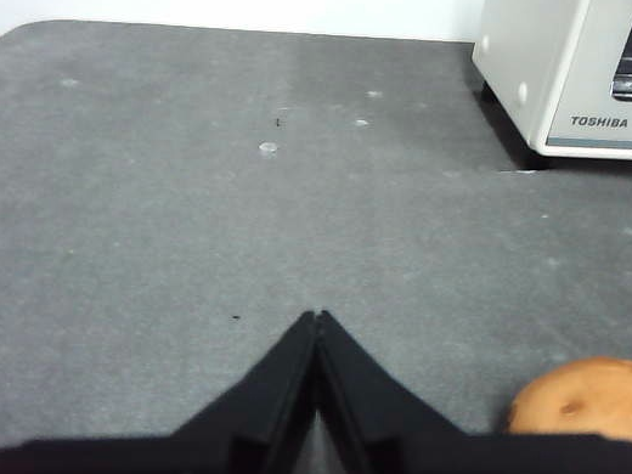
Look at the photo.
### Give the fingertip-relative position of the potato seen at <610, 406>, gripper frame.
right by 10.3 cm, down by 6.0 cm, forward by 5.5 cm

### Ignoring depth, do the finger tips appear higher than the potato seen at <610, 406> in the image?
yes

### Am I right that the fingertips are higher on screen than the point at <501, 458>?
yes

